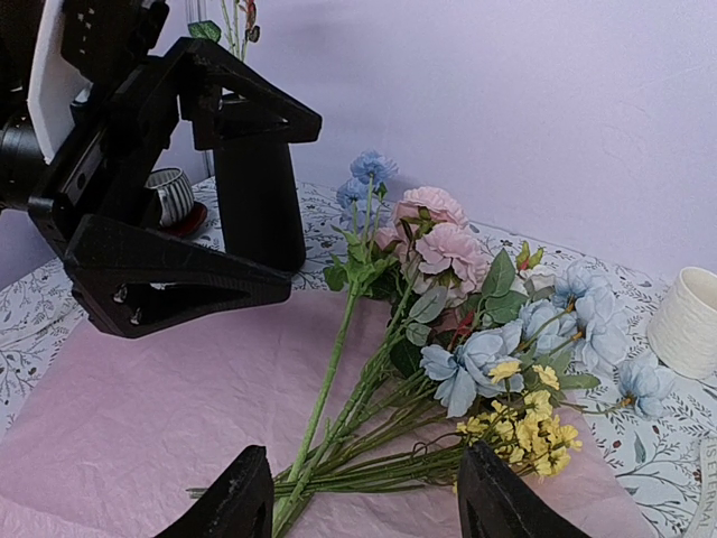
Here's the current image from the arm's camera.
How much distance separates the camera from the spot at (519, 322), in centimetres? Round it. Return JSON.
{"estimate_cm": 30}
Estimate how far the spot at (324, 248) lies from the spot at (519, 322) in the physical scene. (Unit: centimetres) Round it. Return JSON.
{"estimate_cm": 29}
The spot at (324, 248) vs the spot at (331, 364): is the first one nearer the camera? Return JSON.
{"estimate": false}
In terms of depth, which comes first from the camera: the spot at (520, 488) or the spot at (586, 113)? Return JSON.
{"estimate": "spot at (520, 488)"}
